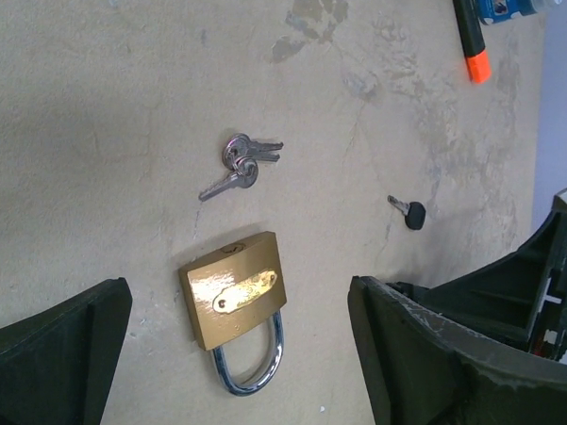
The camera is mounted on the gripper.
Input: At what distance from the camera does the point at [24, 270] appear? Answer in a sentence.
Output: The depth is 6.7 inches.
Input: Looking at this photo, what's the depth of the brass padlock at pixel [236, 291]? Tell me briefly.
Output: Roughly 9.2 inches from the viewpoint.
Input: Between the point at [307, 27] and the brass padlock at pixel [236, 291], what's the distance? Tell me briefly.
Output: roughly 7.3 inches
Input: Say the depth of the point at [161, 63]. Answer in a sentence.
Output: It's 8.2 inches away.
Input: camera to the point at [446, 117] distance pls
Answer in a sentence.
Output: I'd say 17.3 inches.
Input: am i right that the point at [497, 88] is further from camera than the point at [74, 119]
Output: yes
Input: For my depth test, please say which of the point at [55, 420] and the point at [307, 27] is the farther object. Tell me briefly.
Output: the point at [307, 27]
Input: What distance is there between the point at [161, 63] and the point at [74, 119]? Tell me briefly.
Output: About 2.2 inches apart.
